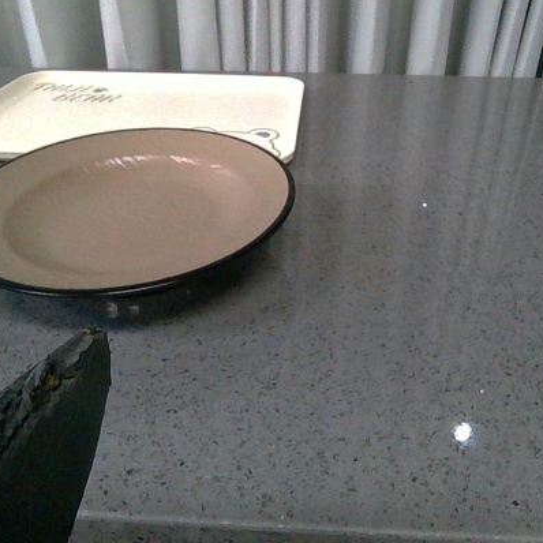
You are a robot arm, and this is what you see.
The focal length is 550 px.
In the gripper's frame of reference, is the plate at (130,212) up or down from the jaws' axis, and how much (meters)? down: 0.122 meters
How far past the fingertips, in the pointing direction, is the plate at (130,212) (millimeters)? 270 millimeters
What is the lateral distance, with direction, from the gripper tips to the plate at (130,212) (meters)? left: 0.114 meters
